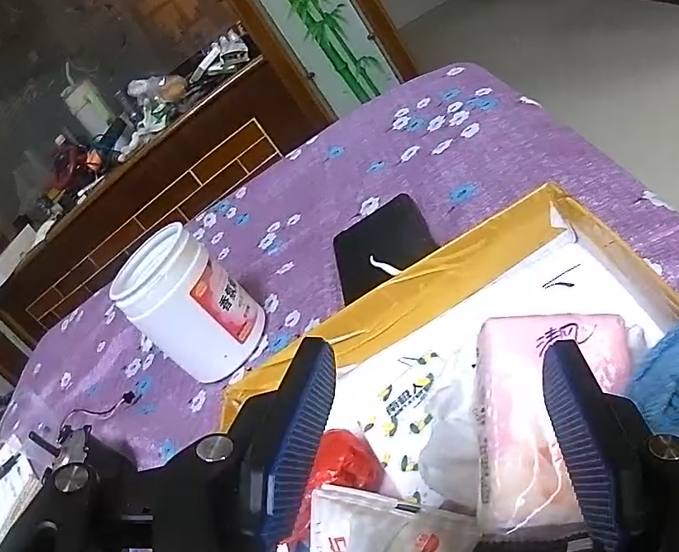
Which is closer: the black phone at <383, 242>, the pink tissue pack at <523, 415>? Use a full sentence.
Answer: Between the black phone at <383, 242> and the pink tissue pack at <523, 415>, the one that comes first in depth is the pink tissue pack.
Compared with the red plastic bag at <346, 465>, is the yellow-rimmed box at <460, 247> closer to the camera? True or false?
Answer: False.
Distance of the white jar at <188, 304> from the lens? Use a full sentence.
Answer: From the lens, the white jar at <188, 304> is about 368 mm away.
Estimate how far from the lens point <147, 167> is. Use a full sentence.
Answer: The camera is separated from point <147, 167> by 1200 mm.
